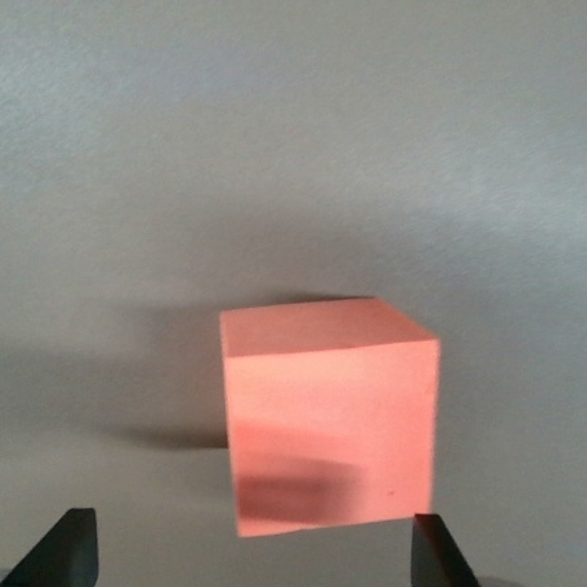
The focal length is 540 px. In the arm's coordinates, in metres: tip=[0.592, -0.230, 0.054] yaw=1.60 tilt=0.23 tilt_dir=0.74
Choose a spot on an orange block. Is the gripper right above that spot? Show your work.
Orange block: at (330, 416)
Where the gripper would land: (254, 535)
Offset right in the picture ≈ 0.024 m
Offset up in the picture ≈ 0.038 m
Picture right, in the arm's axes = (cos(yaw), sin(yaw)) = (cos(1.60), sin(1.60)) = (-0.029, 1.000)
Picture up, in the arm's axes = (-sin(yaw), cos(yaw)) = (-1.000, -0.029)
Move = offset right × picture right + offset up × picture up = 0.024 × (-0.029, 1.000) + 0.038 × (-1.000, -0.029) = (-0.039, 0.023) m
Target = tip + move = (0.592, -0.230) + (-0.039, 0.023) = (0.553, -0.207) m
Distance to move = √((-0.039)² + 0.023²) = 0.045 m
Lined up (within 0.02 m)? 0.045 ≥ 0.02, so no
